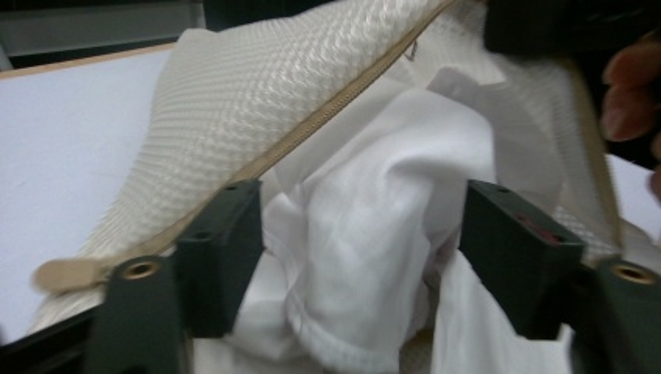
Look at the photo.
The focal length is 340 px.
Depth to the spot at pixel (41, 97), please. Close to 30.1 centimeters.
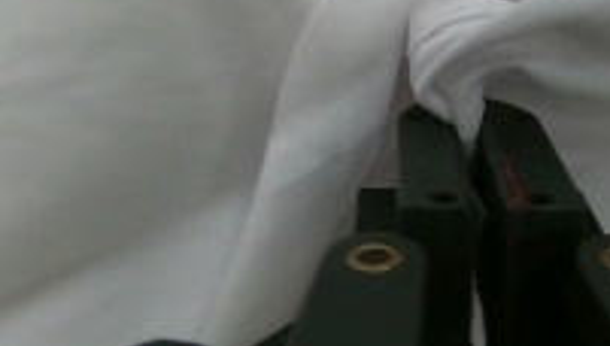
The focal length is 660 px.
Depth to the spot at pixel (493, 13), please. Close to 10.4 centimeters.
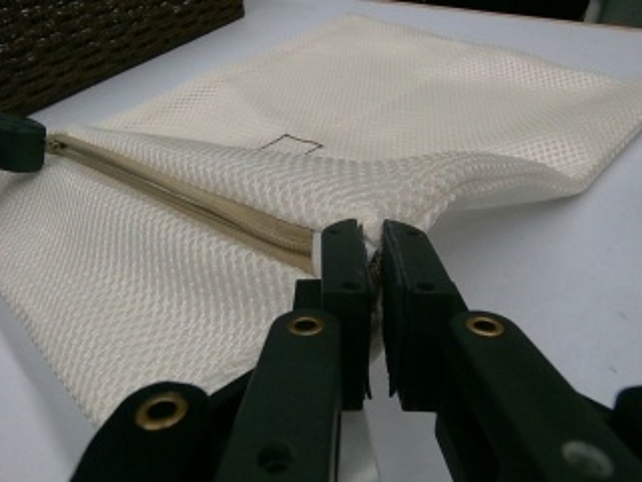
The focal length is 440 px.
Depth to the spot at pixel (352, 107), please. Close to 30.6 centimeters.
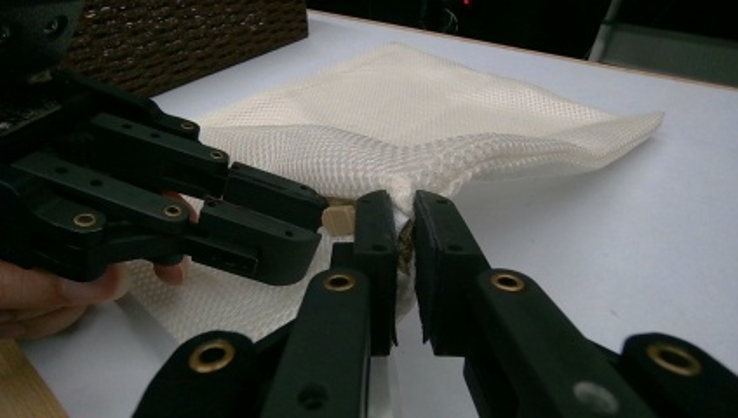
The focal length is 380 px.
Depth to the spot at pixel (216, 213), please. Close to 12.2 centimeters.
